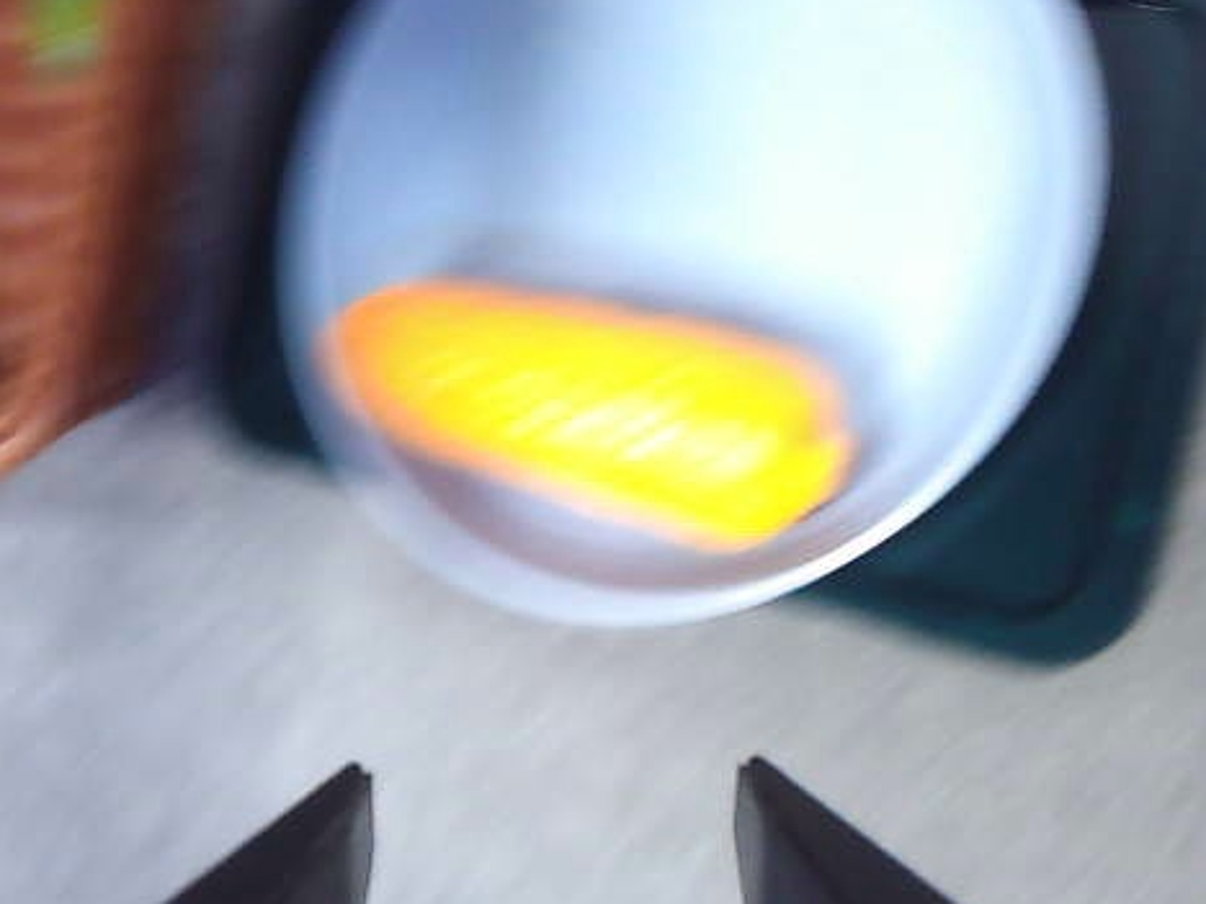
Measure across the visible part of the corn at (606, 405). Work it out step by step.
True size ≈ 13.8 cm
Edges: (336, 324), (844, 477)
Apparent size = sqrt((844 - 336)^2 + (477 - 324)^2) = 531 px
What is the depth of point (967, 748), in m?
0.267
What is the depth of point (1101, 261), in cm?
26.2
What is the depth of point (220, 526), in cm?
36.4
